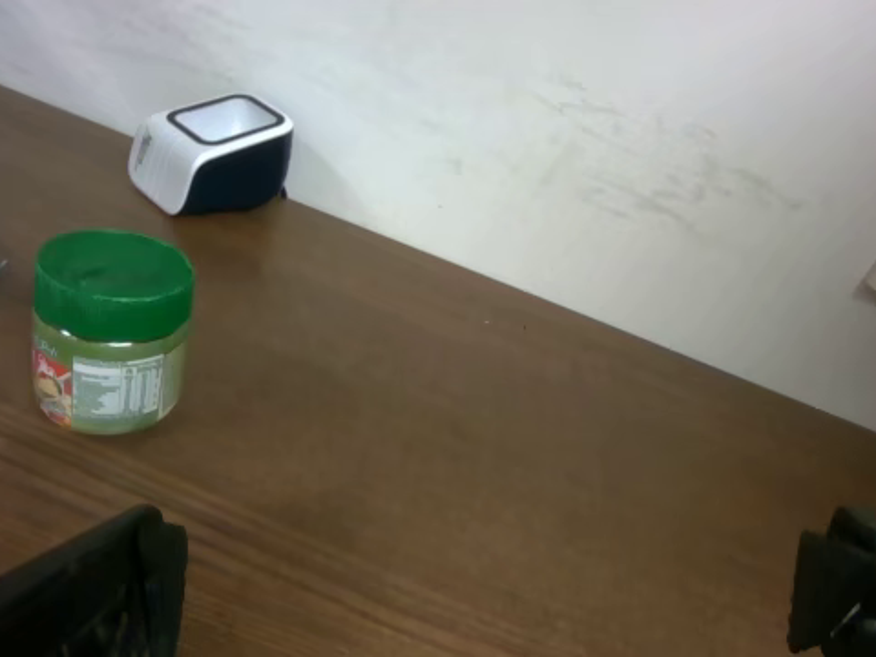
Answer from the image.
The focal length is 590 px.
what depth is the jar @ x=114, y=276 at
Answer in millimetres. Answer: 267 millimetres
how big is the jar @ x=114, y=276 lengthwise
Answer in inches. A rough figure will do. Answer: 4 inches
